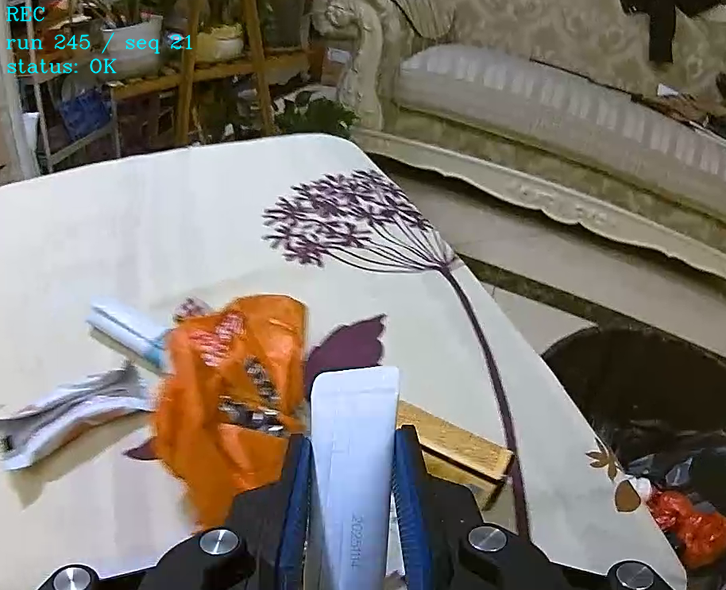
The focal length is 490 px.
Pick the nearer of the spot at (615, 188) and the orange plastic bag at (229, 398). the orange plastic bag at (229, 398)
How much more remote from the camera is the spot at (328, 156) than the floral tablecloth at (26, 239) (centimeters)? approx. 10.8 cm
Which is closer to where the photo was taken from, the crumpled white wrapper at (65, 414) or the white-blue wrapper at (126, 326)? the crumpled white wrapper
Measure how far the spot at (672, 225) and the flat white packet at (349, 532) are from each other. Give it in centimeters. approx. 163.7 cm
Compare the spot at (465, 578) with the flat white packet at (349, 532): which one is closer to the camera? the spot at (465, 578)
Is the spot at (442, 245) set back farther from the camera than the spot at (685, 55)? no
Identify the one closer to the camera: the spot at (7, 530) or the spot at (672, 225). the spot at (7, 530)
